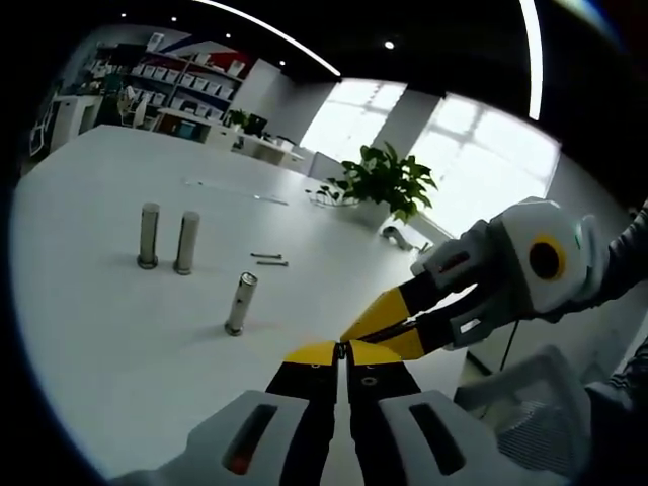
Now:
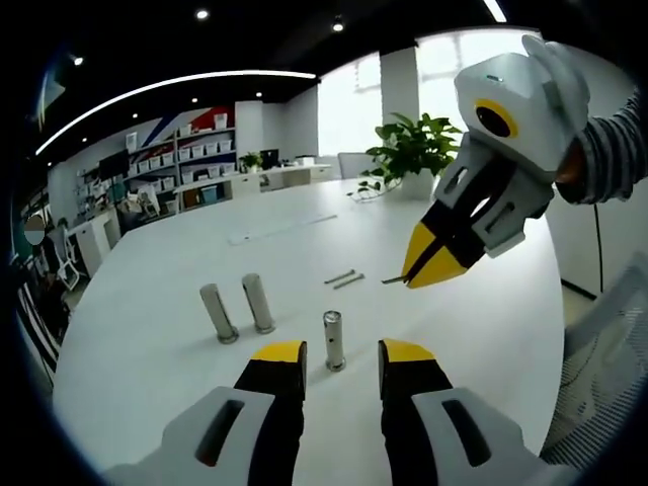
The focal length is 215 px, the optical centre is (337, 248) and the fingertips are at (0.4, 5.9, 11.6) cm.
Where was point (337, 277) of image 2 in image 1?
[264, 255]
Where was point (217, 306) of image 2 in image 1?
[151, 228]
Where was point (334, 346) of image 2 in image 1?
[240, 308]
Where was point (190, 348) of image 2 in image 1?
[110, 259]
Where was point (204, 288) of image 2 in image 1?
[147, 204]
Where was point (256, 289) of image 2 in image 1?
[192, 229]
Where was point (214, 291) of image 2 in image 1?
[155, 211]
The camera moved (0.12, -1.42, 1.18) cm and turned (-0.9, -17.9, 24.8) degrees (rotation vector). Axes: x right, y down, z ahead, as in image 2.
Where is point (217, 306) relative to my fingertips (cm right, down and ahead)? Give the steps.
In image 1: (151, 228)
Lens distortion: too large to triangulate
Depth by eye ≈ 17.8 cm
Right of the camera ≈ -11.5 cm
Down from the camera ≈ 5.6 cm
Offset = (right, down, depth) - fingertips = (-11.5, 5.6, 17.8) - (0.4, 5.9, 11.6) = (-11.9, -0.3, 6.2) cm
Between the fingers? no
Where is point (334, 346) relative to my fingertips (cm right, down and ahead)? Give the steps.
In image 1: (240, 308)
Lens distortion: small
With the camera's turn undone = (240, 308) rotated by (0.9, 17.9, -24.8) degrees = (341, 320)
Parallax in y = 320 - 346 = -26 px
Pixels from centre = 320 - 248 = 72 px
Depth = (focal length * move down - pixels from centre * move ahead) / parallax = (215 * (-1.42) - 72 * 1.18) / (-26) = (-305.3 - 84.96) / (-26) = -390.26 / (-26) = 15.0 cm
Right of the camera ≈ -0.2 cm
Down from the camera ≈ 7.4 cm
Offset = (right, down, depth) - fingertips = (-0.2, 7.4, 15.0) - (0.4, 5.9, 11.6) = (-0.6, 1.5, 3.4) cm
Between the fingers? no
